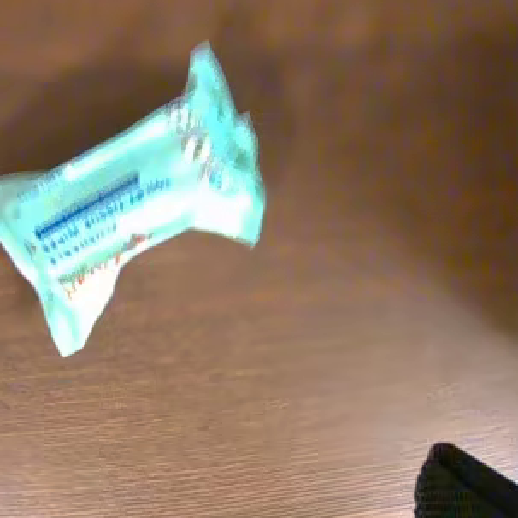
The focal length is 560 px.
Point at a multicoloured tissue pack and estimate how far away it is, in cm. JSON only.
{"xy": [168, 180], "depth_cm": 23.3}
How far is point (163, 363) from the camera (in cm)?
27.8
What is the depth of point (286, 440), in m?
0.285
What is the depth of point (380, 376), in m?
0.284
